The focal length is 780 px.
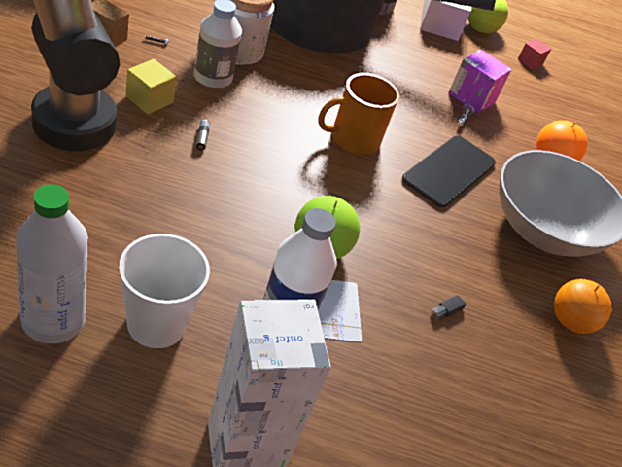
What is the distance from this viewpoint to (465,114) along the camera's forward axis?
121.7cm

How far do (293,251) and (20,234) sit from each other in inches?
10.01

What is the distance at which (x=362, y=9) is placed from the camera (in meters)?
1.225

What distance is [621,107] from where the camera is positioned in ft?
4.470

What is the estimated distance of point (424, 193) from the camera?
3.528 feet

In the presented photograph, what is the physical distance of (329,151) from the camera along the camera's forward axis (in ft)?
3.613

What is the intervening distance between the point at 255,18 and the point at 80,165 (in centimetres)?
34.9

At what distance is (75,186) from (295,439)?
1.467ft

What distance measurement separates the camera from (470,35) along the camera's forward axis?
1.415m

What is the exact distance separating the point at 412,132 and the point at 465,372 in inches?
16.62

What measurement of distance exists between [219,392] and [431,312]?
0.322m

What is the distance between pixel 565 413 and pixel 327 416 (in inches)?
11.04

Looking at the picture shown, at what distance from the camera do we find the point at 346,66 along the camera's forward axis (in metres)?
1.256

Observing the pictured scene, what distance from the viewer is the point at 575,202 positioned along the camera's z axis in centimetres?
111.8

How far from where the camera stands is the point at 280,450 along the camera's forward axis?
698mm

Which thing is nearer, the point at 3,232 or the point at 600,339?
the point at 3,232

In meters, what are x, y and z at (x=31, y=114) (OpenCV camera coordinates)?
(-0.356, -0.152, 0.979)

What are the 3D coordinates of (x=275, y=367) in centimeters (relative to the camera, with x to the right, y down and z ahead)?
(-2.7, 10.2, 59.2)

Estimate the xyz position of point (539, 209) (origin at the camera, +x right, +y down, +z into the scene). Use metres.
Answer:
(0.326, -0.034, 1.113)
